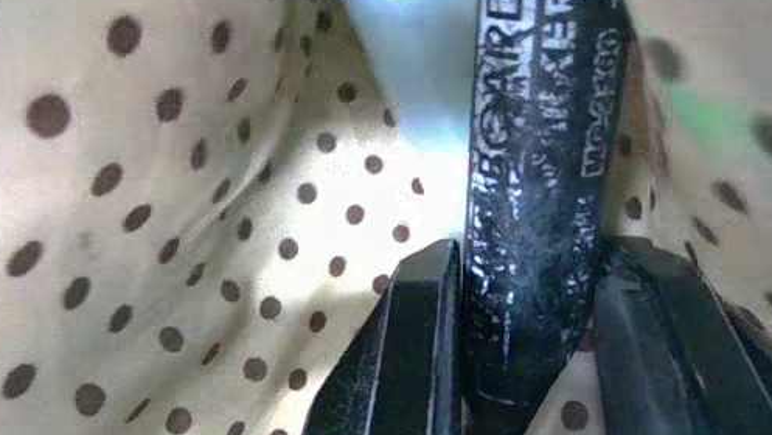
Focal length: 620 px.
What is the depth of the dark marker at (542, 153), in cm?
8.0
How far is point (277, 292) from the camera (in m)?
0.114
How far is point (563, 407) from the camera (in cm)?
9.7
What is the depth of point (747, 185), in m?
0.065
